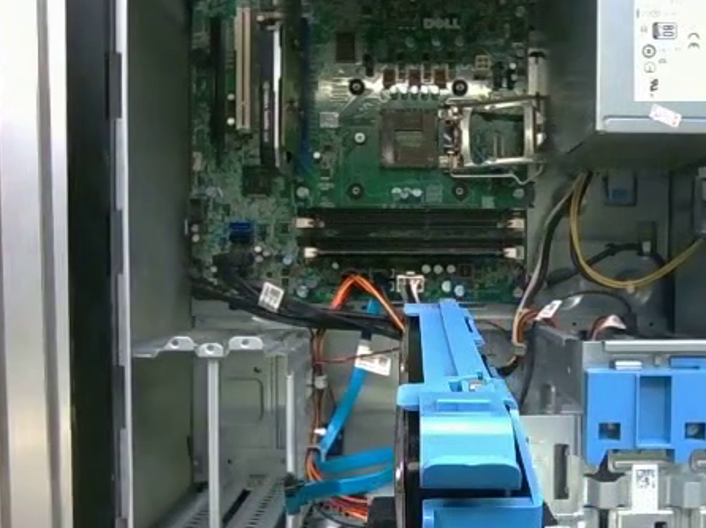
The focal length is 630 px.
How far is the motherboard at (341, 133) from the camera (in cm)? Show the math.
Real span ≈ 24.7 cm
Edges: (193, 131), (538, 136)
Apparent span = √((538 - 193)² + (136 - 131)²) = 345 px
Distance from the camera = focal length · real span / apparent span = 630 · 24.7 / 345 = 45.1 cm
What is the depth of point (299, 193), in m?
0.454
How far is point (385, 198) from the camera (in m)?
0.457
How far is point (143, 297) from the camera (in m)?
0.370
